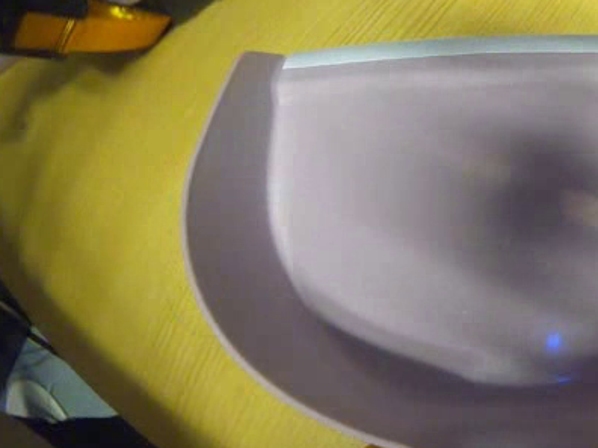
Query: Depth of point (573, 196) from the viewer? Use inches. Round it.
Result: 6 in
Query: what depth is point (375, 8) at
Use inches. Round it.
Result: 10 in
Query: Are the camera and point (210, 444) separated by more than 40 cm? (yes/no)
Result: no
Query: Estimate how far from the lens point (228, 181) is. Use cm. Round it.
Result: 18 cm
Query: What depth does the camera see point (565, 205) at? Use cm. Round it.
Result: 15 cm
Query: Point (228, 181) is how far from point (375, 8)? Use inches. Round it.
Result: 6 in
